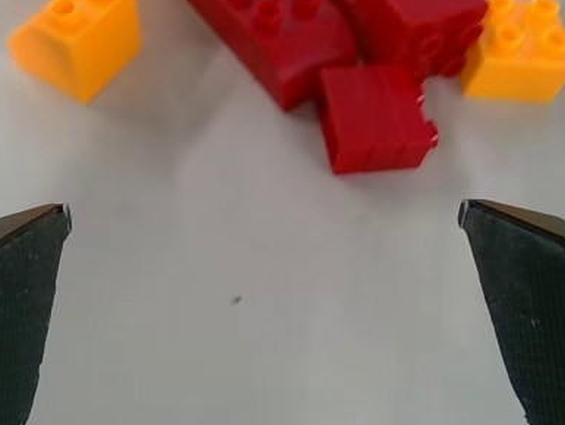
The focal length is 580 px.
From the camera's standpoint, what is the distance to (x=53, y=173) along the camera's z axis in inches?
6.64

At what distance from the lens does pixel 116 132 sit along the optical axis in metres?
0.177

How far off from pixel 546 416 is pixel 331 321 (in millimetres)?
81

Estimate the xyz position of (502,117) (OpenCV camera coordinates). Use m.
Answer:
(0.074, -0.032, 0.199)

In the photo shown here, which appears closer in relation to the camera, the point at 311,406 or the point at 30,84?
the point at 311,406

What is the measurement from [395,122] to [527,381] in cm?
10.0

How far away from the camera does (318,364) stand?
153mm

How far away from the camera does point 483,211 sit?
0.100 metres

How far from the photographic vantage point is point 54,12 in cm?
16.0

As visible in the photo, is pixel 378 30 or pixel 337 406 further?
pixel 378 30

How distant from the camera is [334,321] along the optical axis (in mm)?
159

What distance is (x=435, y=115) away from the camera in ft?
0.642

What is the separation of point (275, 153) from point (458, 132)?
2.45 inches

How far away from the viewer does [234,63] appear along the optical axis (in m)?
0.195

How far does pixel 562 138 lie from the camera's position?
0.197 meters

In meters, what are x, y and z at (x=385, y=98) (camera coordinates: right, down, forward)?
(0.031, -0.034, 0.175)

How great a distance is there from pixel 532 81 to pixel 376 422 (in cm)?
12.2

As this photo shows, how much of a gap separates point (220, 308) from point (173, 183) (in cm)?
4.0

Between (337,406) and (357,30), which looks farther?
(357,30)

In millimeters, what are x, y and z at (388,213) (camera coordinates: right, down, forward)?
(32, 0, 176)

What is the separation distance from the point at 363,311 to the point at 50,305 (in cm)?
9.2
